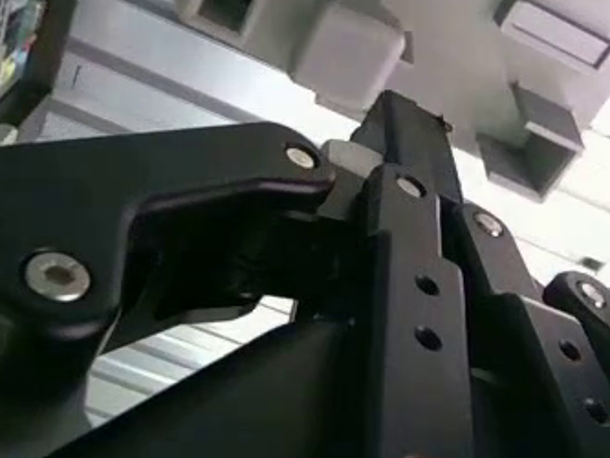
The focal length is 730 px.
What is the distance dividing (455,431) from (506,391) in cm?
2.3

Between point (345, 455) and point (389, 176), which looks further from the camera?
point (389, 176)

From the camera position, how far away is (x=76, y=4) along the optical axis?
0.35 meters

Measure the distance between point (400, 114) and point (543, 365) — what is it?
0.08 meters

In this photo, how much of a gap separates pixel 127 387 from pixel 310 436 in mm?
463

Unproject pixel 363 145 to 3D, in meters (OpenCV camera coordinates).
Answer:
(0.013, -0.018, 0.155)

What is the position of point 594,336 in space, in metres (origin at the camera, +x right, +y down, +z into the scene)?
(0.046, 0.017, 0.113)

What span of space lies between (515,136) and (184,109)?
178 millimetres

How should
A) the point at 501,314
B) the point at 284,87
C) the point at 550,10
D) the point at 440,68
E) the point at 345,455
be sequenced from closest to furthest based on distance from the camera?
the point at 345,455 → the point at 501,314 → the point at 550,10 → the point at 440,68 → the point at 284,87

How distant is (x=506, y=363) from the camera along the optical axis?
0.323 feet

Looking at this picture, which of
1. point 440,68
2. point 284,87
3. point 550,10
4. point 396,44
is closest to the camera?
point 396,44

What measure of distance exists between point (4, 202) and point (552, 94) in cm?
32.5

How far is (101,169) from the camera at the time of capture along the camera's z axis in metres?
0.09

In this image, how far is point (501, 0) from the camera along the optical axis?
332 mm

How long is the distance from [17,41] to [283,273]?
27.3 cm

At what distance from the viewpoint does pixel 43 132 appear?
41.0cm

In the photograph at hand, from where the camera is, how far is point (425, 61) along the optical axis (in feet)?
1.16

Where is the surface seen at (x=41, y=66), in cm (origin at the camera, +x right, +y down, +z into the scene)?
(-13.1, -8.1, 36.5)

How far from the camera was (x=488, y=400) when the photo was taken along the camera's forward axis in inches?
3.64

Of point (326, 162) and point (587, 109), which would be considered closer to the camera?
point (326, 162)

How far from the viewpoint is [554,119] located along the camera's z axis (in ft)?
1.12

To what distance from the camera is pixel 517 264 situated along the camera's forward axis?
0.394ft

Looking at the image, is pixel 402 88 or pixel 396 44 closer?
pixel 396 44
